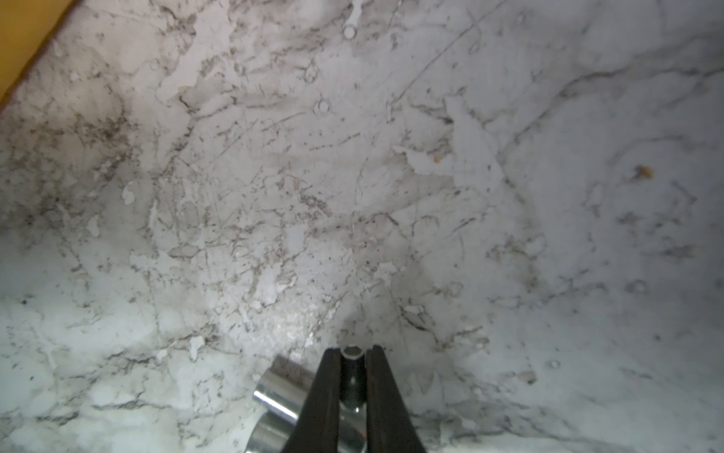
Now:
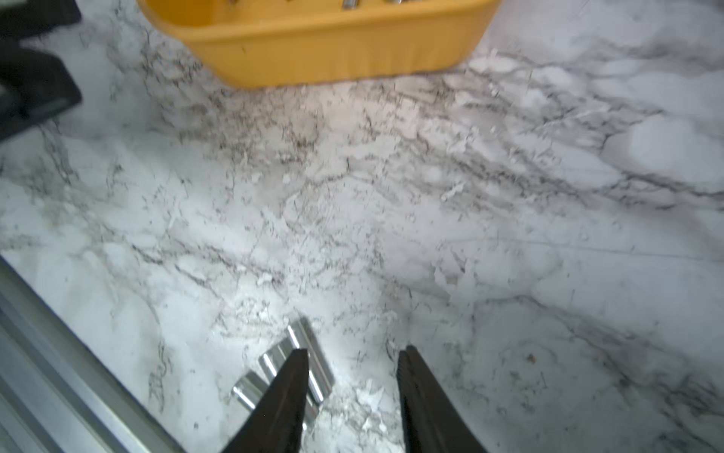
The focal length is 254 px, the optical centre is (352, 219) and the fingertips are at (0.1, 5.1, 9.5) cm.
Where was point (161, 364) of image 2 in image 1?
out of view
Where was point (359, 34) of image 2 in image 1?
out of view
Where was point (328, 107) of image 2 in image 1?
[103, 43]
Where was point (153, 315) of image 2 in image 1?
out of view
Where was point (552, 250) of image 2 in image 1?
out of view
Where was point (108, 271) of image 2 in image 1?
out of view
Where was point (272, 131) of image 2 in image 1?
[65, 146]
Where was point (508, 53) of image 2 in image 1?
out of view
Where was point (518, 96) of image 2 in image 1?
out of view
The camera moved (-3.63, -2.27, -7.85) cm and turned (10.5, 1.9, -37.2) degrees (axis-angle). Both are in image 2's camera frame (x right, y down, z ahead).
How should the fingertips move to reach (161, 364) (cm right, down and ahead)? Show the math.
In image 1: out of view, so can't triangulate
Depth by eye ≈ 18.0 cm
Right of the camera ≈ -13.6 cm
Down from the camera ≈ 9.6 cm
Offset = (right, down, depth) − fingertips = (-13.6, 9.6, 18.0) − (0.1, 5.1, 9.5) = (-13.7, 4.5, 8.5) cm
If I closed now, would that point be between the fingertips? no
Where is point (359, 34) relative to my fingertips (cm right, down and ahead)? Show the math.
In image 1: out of view, so can't triangulate
Depth by eye ≈ 15.3 cm
Right of the camera ≈ 0.5 cm
Down from the camera ≈ -10.4 cm
Offset = (right, down, depth) − fingertips = (0.5, -10.4, 15.3) − (0.1, 5.1, 9.5) = (0.4, -15.5, 5.8) cm
If I closed now, would that point be between the fingertips? no
